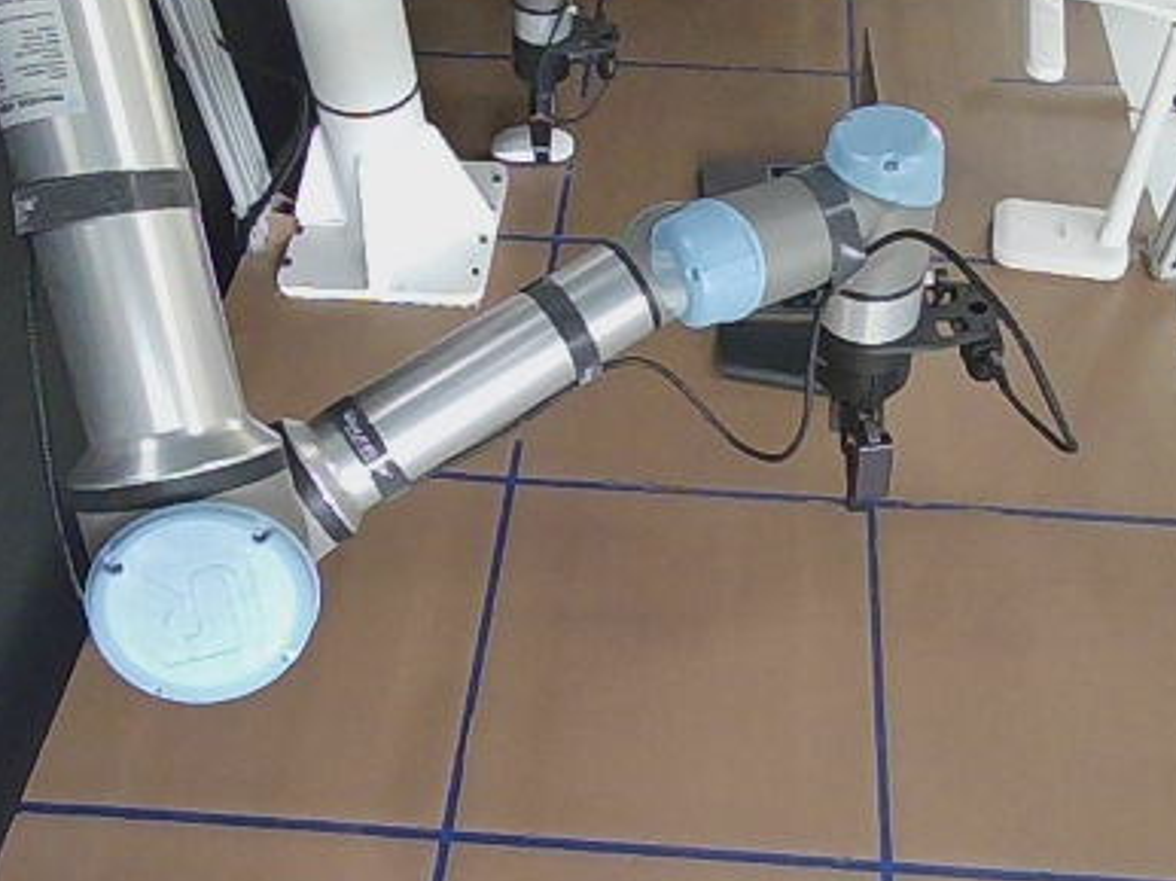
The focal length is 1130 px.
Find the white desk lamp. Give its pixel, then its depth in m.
(1022, 233), 1.458 m
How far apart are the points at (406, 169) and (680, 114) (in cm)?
47.5
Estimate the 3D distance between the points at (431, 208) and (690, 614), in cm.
60.9
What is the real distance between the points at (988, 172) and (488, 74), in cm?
74.8
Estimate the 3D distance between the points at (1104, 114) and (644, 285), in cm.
113.7
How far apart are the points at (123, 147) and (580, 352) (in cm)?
32.7
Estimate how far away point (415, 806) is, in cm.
103.9
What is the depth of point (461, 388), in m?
0.782
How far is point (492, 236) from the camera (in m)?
1.472
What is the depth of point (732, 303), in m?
0.706
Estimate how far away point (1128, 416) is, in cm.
131.0
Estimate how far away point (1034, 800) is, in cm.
104.6
